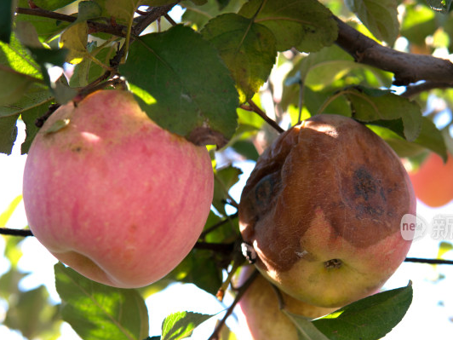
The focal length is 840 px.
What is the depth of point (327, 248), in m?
0.39
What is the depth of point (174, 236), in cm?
35.7
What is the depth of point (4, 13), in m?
0.31
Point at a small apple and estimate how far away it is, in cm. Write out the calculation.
Location: (116, 190)
Edge pixels: (48, 118), (180, 260)
Apparent span = sqrt((180 - 48)^2 + (260 - 118)^2) = 194 px
Real span ≈ 8.0 cm
Distance from the camera = focal length * real span / apparent span = 840 * 8.0 / 194 = 34.6 cm
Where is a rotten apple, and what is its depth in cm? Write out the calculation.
Location: (327, 210)
Edge pixels: (322, 306), (332, 115)
Apparent span = sqrt((332 - 322)^2 + (306 - 115)^2) = 191 px
Real span ≈ 9.0 cm
Distance from the camera = focal length * real span / apparent span = 840 * 9.0 / 191 = 39.6 cm
